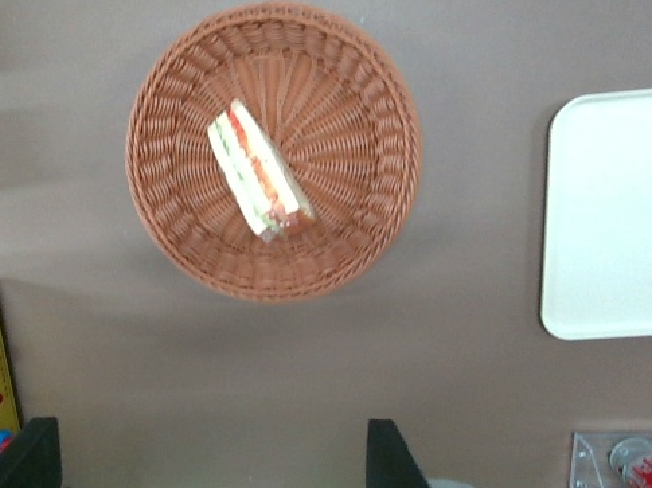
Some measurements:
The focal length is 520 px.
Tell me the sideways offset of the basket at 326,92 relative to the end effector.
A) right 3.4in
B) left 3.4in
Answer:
A) right 3.4in
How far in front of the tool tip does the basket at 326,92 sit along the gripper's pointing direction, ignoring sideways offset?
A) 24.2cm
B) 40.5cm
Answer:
B) 40.5cm
